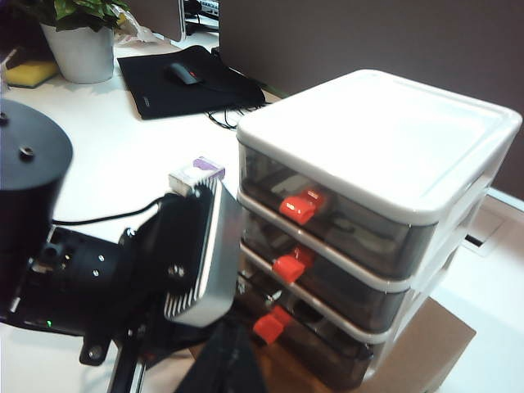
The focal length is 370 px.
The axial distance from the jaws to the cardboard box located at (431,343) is 5 inches.
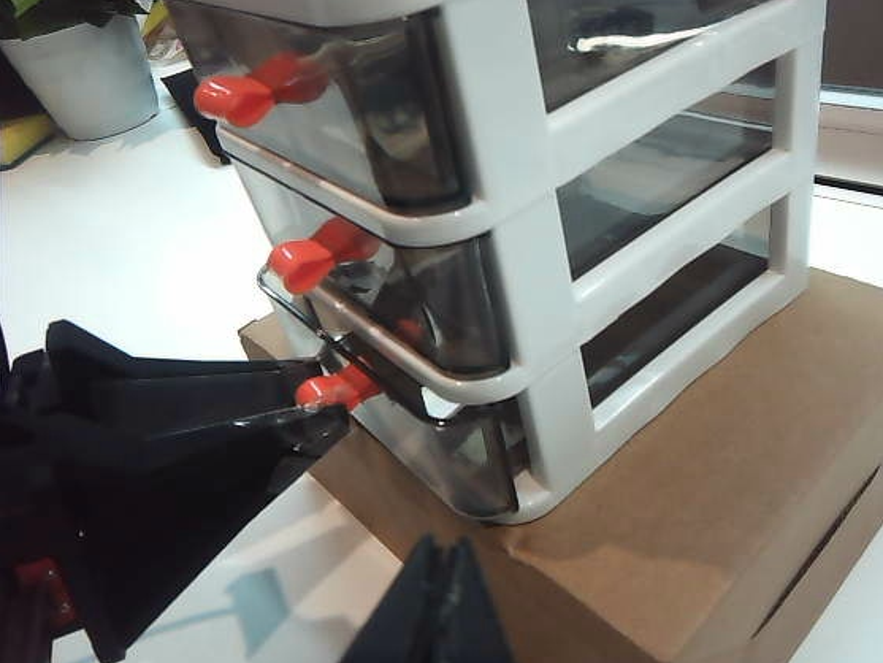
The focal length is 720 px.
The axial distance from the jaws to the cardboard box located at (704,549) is 3 inches.
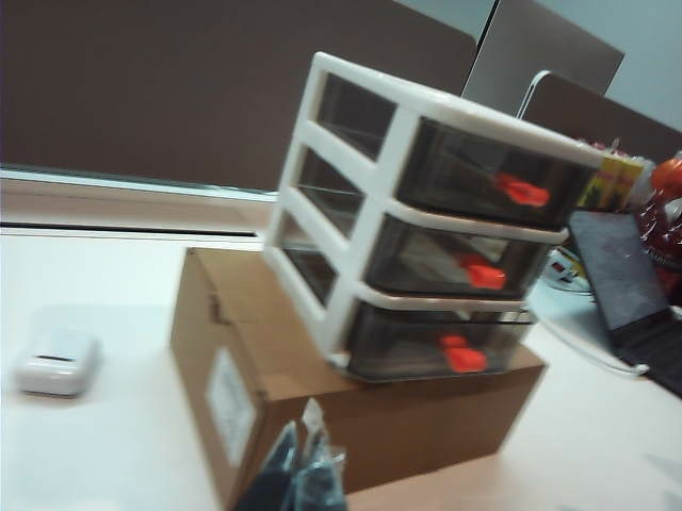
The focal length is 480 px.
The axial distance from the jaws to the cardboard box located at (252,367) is 5 inches.
